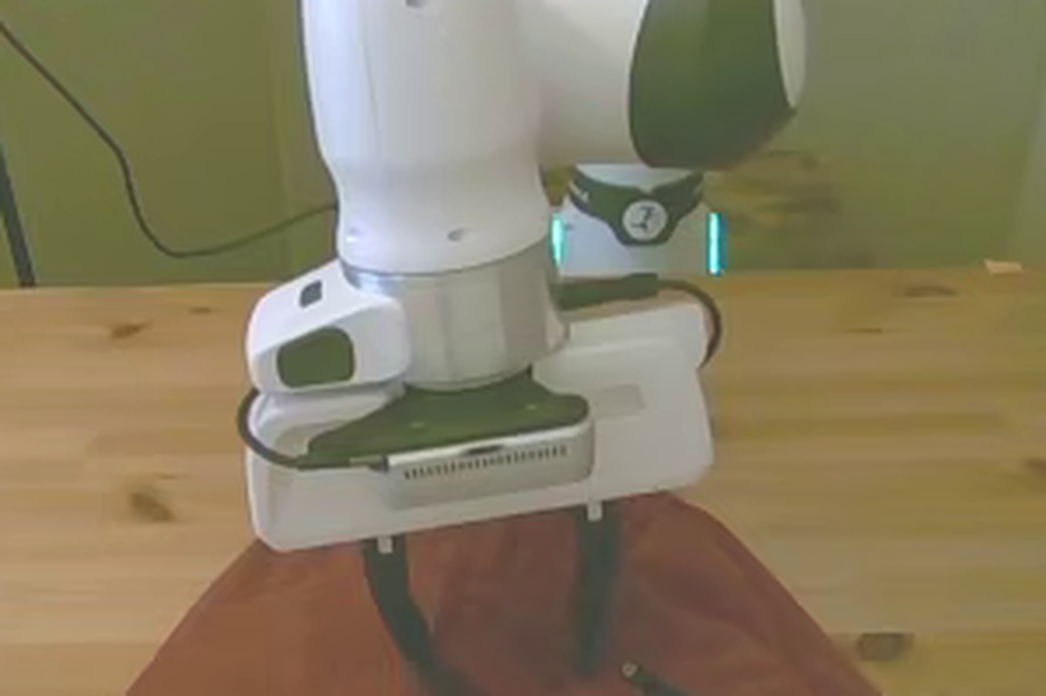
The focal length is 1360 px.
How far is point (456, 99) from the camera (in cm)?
48.8
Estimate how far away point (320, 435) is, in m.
0.573
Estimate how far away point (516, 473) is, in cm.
58.3
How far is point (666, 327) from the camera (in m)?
0.568
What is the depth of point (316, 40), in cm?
49.7
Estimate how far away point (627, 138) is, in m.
0.553
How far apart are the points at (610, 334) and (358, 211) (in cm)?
11.8
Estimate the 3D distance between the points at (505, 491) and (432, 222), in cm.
13.5
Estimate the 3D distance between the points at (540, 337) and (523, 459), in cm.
6.3
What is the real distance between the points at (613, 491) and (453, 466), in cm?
7.4
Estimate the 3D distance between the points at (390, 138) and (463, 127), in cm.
2.7
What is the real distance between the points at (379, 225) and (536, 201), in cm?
6.4
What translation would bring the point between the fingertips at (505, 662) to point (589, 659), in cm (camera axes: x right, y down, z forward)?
3.9, -0.4, -1.2
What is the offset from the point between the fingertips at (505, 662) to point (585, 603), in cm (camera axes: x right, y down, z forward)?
3.5, -3.2, -2.5
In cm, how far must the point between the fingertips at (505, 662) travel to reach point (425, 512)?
10.4
